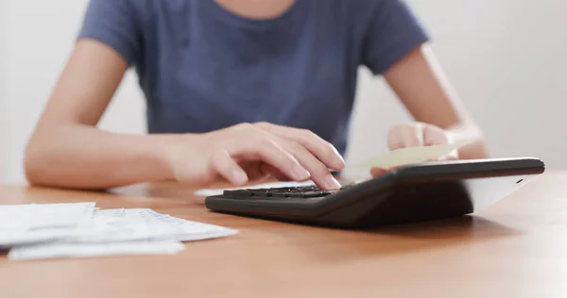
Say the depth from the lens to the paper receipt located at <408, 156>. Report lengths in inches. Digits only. 23.3
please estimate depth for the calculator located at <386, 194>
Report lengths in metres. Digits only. 0.481
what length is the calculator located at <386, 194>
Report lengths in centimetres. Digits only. 19.4
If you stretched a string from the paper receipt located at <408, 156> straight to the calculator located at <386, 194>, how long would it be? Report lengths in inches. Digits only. 4.5
